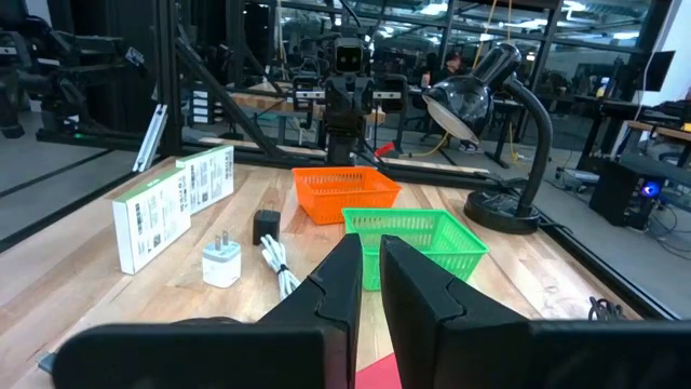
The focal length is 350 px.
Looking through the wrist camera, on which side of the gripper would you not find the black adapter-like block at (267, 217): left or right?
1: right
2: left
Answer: 1
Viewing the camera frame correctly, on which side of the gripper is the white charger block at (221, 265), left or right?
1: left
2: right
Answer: 1
